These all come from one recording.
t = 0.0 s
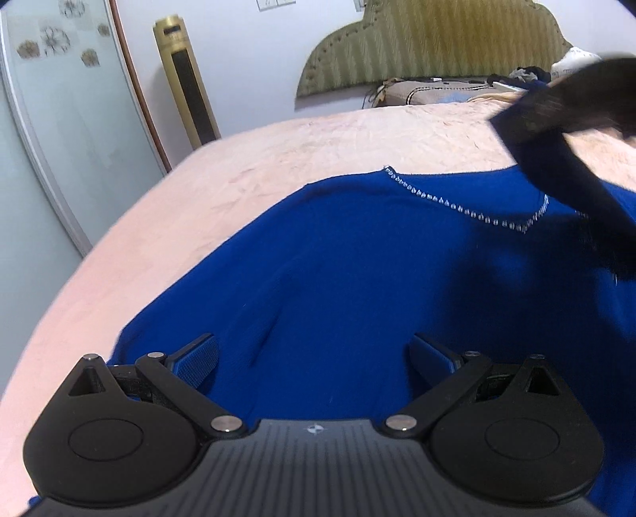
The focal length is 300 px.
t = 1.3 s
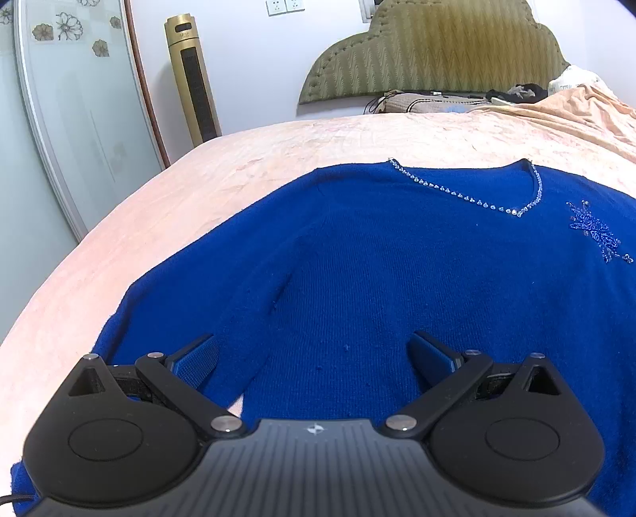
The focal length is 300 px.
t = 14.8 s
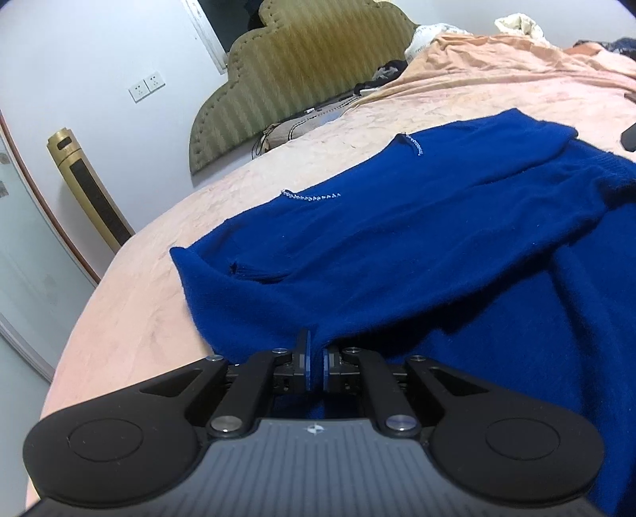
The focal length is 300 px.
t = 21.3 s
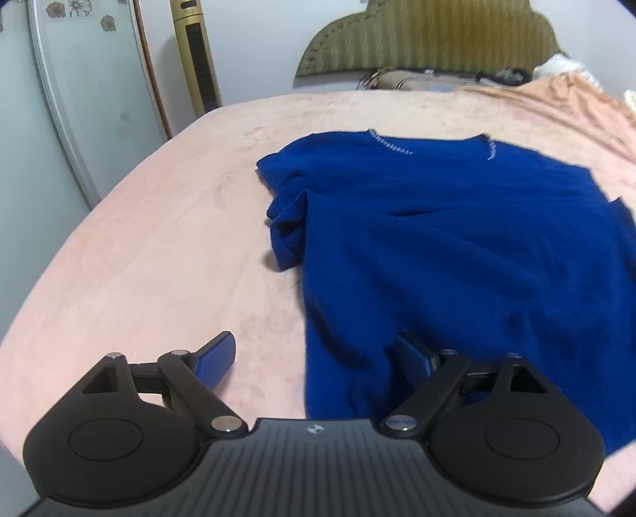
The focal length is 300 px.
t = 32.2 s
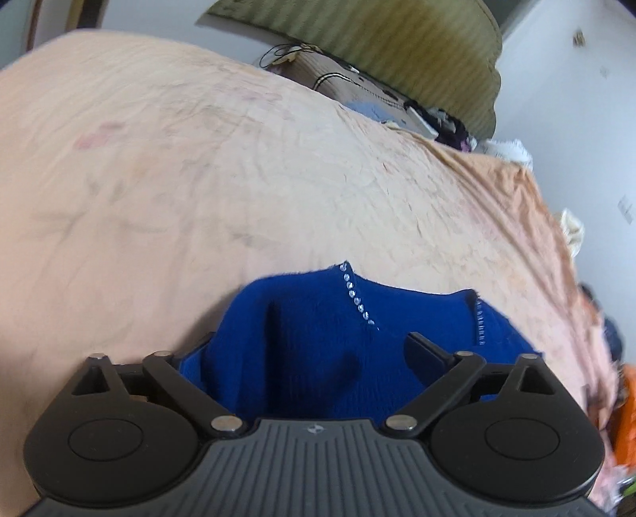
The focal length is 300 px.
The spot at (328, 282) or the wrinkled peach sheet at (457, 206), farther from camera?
wrinkled peach sheet at (457, 206)
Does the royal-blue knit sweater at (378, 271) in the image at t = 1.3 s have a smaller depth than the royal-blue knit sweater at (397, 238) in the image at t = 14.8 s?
Yes.
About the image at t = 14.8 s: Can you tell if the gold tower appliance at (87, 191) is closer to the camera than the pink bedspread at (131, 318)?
No.
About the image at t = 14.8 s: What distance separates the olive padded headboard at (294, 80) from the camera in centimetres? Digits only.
140.5
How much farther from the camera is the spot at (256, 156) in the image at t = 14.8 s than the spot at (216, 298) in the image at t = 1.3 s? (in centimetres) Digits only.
126.8
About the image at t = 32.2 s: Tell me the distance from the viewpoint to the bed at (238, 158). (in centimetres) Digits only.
24.7
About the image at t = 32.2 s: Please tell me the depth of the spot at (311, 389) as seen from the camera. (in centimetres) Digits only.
13.7
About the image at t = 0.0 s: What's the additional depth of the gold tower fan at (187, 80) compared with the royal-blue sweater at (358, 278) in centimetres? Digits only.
74.1
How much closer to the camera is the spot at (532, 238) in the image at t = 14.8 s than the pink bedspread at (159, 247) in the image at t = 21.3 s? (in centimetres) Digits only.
12.2
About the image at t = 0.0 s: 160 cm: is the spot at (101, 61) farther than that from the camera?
No.
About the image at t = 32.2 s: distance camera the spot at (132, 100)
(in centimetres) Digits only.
22.2
